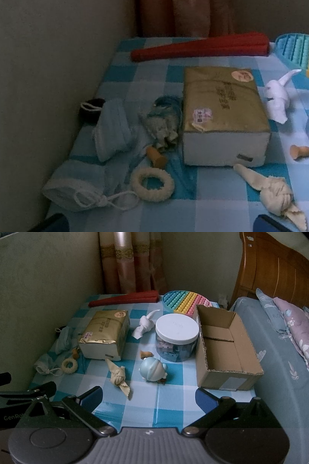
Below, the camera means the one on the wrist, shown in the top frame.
The width across the tissue pack at x=223, y=113 works out to 9.2 cm.
The 3D distance between the tissue pack at x=223, y=113 and the small brown peg at x=156, y=156 comes to 8.9 cm.
